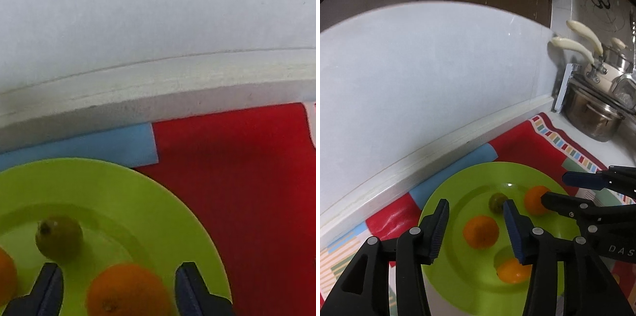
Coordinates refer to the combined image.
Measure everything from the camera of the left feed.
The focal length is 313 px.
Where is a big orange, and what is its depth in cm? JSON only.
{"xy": [129, 303], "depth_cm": 13.5}
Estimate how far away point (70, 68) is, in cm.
21.0
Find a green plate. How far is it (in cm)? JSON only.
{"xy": [165, 193], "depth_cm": 18.7}
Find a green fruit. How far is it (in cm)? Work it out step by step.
Position in the image: (59, 237)
Edges: (35, 241), (83, 239)
Size in the image = sqrt((83 - 35)^2 + (241 - 239)^2) = 48 px
True size ≈ 2.8 cm
Distance from the camera = focal length * true size / size in the image = 313 * 2.8 / 48 = 18.3 cm
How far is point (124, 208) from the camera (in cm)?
19.2
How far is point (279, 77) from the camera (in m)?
0.21
